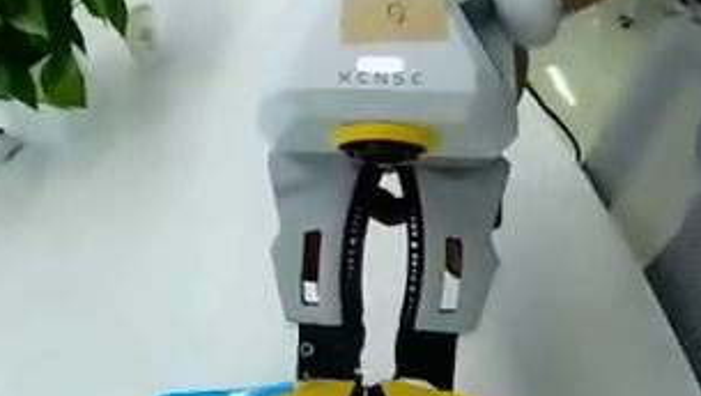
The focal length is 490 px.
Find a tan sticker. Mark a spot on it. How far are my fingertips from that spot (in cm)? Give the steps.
Where the fingertips would meet: at (377, 391), depth ≈ 11.6 cm
Tan sticker: at (378, 12), depth ≈ 11.0 cm
Ahead = object depth − fingertip depth = 11.0 − 11.6 = -0.6 cm
Right of the fingertips ≈ 0.0 cm
Down from the fingertips ≈ -9.4 cm
Straight-line distance = √(ahead² + right² + down²) = √((-0.6)² + 0.0² + (-9.4)²) = 9.4 cm
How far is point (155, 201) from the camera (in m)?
0.471
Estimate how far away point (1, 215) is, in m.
0.498
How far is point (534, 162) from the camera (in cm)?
42.9
